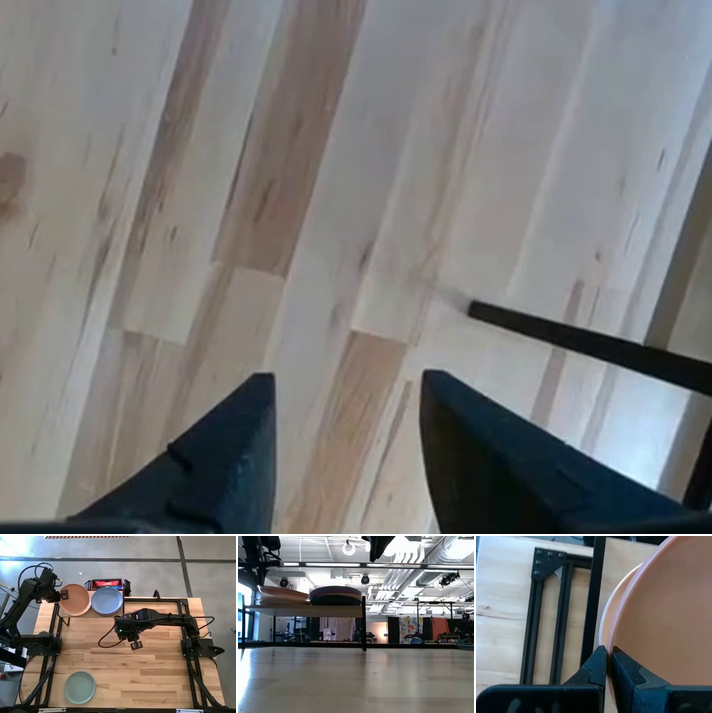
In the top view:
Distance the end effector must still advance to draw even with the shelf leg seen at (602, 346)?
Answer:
13.1 cm
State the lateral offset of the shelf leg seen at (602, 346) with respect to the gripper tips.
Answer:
right by 11.7 cm
